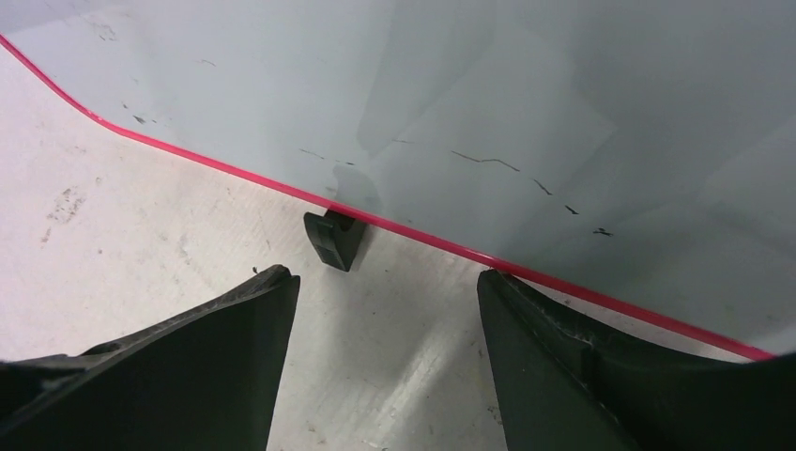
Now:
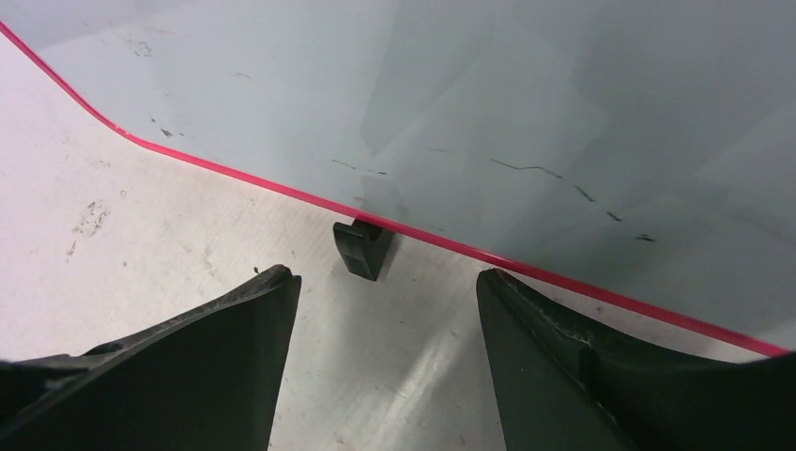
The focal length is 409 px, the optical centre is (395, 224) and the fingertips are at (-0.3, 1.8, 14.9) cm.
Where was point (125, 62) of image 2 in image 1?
[92, 47]
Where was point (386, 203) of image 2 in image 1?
[358, 194]
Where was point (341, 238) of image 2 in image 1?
[314, 229]
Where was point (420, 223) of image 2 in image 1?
[393, 215]
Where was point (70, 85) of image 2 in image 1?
[42, 70]
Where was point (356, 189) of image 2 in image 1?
[328, 179]
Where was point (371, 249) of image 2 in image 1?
[342, 240]
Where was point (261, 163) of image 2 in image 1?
[238, 153]
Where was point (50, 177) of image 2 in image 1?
[24, 162]
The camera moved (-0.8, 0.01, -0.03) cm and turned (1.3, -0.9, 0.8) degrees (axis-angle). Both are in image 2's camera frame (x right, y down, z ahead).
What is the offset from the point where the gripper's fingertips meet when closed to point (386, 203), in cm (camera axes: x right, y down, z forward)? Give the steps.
Same point in image 1: (358, 194)
Lens distortion: small
Corrected for the turn = (358, 194) rotated by (-1.3, 0.9, -0.8) degrees = (364, 204)
Disparity in x = 364 − 386 = -22 px
Pixels from centre = 364 − 395 = -31 px
Depth = (focal length × move right − pixels from centre × move ahead) ÷ disparity = (409 × (-0.8) − (-31) × (-0.03)) ÷ (-22) = (-327.2 − 0.93) ÷ (-22) = -328.13 ÷ (-22) = 14.9 cm
Right of the camera = (x − centre x) × depth ÷ focal length = (386 − 395) × 14.9 ÷ 409 = -0.3 cm
Down from the camera = (y − centre y) × depth ÷ focal length = (203 − 224) × 14.9 ÷ 409 = -0.8 cm
From the fingertips = (right, down, depth) − fingertips = (-0.3, -0.8, 14.9) − (-0.3, 1.8, 14.9) = (0.0, -2.6, 0.0) cm
Would closing now pinch that exact spot? no
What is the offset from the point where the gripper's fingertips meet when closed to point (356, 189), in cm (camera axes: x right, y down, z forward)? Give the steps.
Same point in image 1: (328, 179)
Lens distortion: small
Corrected for the turn = (328, 179) rotated by (-1.3, 0.9, -0.8) degrees = (334, 189)
Disparity in x = 334 − 356 = -22 px
Pixels from centre = 334 − 395 = -61 px
Depth = (focal length × move right − pixels from centre × move ahead) ÷ disparity = (409 × (-0.8) − (-61) × (-0.03)) ÷ (-22) = (-327.2 − 1.83) ÷ (-22) = -329.03 ÷ (-22) = 15.0 cm
Right of the camera = (x − centre x) × depth ÷ focal length = (356 − 395) × 15.0 ÷ 409 = -1.4 cm
Down from the camera = (y − centre y) × depth ÷ focal length = (189 − 224) × 15.0 ÷ 409 = -1.3 cm
From the fingertips = (right, down, depth) − fingertips = (-1.4, -1.3, 15.0) − (-0.3, 1.8, 14.9) = (-1.1, -3.1, 0.1) cm
Would closing now pinch that exact spot? no
